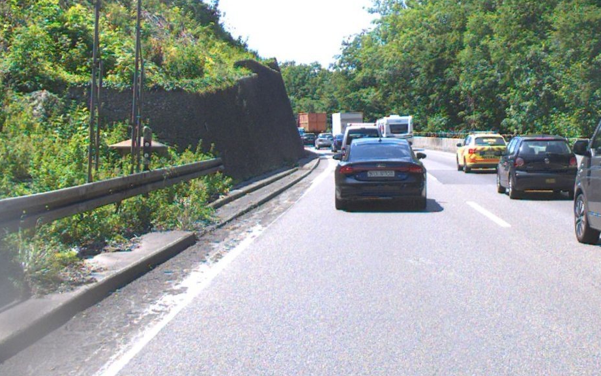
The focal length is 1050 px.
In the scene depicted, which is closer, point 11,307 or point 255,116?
point 11,307

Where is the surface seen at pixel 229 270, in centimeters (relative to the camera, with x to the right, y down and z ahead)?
(-81, 89, 1217)

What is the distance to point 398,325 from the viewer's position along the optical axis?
8.73 meters

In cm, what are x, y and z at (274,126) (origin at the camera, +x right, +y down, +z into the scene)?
(-109, -254, 4580)

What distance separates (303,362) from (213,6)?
204ft

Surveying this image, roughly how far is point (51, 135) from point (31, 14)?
871 cm

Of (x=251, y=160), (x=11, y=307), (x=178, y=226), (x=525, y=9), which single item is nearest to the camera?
(x=11, y=307)

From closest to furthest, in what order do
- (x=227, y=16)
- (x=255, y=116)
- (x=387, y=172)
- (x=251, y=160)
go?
1. (x=387, y=172)
2. (x=251, y=160)
3. (x=255, y=116)
4. (x=227, y=16)

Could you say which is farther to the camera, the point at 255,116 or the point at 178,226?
the point at 255,116

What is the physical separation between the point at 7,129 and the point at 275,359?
1305 cm

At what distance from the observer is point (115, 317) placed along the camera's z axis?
29.9 ft

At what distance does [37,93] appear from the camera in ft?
78.3

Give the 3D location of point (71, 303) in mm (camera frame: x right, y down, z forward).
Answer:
(-1895, 909, 9001)

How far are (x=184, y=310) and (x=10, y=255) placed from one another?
5.38 ft

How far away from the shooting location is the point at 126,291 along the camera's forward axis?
10.4 m

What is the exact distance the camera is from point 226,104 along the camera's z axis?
1251 inches

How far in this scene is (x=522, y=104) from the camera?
2952 inches

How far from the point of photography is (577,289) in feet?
34.6

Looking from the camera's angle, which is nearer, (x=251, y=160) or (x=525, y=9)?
(x=251, y=160)

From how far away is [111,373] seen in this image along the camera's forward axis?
707 cm

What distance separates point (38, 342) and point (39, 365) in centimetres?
46

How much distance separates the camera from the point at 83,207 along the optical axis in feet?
40.7

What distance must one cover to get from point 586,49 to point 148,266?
52.0 meters
